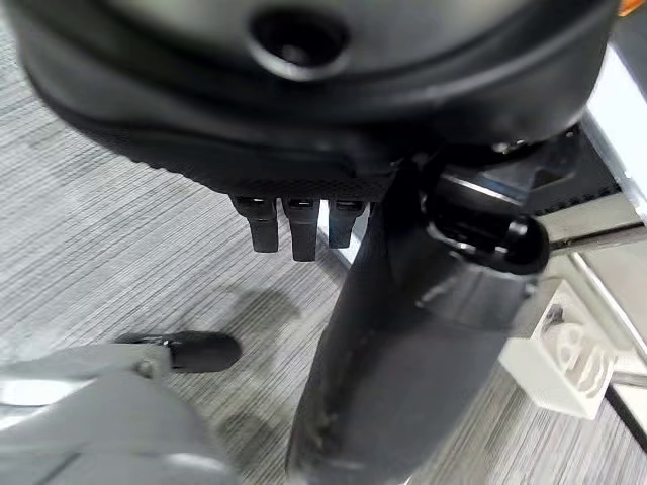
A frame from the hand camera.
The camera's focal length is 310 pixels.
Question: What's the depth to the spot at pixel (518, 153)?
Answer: About 5.6 cm

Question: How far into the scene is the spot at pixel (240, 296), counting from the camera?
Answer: About 61.1 cm

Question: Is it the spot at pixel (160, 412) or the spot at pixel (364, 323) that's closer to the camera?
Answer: The spot at pixel (364, 323)

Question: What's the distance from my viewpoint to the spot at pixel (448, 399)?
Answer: About 6.9 cm

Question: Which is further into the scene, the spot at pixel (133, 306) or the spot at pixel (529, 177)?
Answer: The spot at pixel (133, 306)

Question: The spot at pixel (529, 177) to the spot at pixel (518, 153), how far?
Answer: About 0.5 cm

